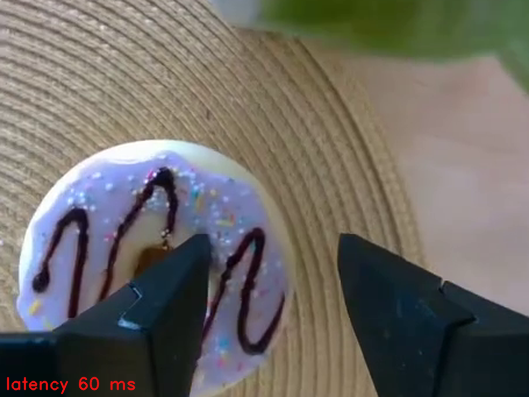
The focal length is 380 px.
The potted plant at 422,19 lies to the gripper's right.
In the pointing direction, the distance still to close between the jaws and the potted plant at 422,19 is 5 centimeters.
